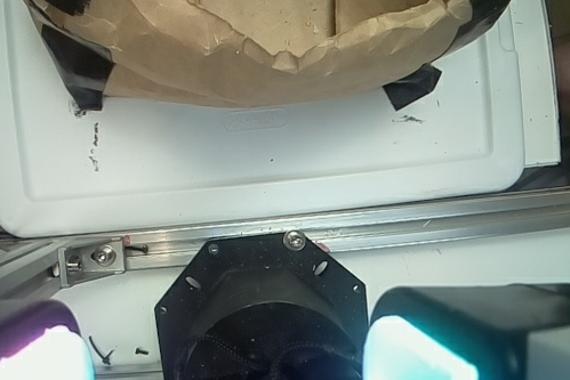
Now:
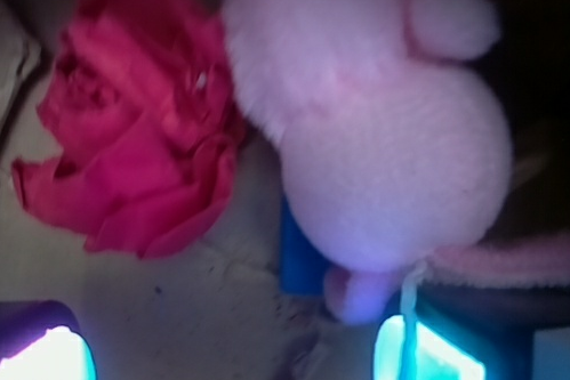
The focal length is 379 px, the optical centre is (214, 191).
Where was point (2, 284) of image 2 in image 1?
[214, 8]
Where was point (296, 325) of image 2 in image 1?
out of view
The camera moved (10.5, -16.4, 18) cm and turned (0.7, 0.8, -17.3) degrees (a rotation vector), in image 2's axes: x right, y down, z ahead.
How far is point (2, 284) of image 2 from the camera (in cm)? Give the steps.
In image 1: (214, 8)
Lens distortion: too large to triangulate
Depth by eye ≈ 11.5 cm
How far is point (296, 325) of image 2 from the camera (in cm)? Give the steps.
In image 1: out of view, so can't triangulate
Depth by eye ≈ 10.5 cm
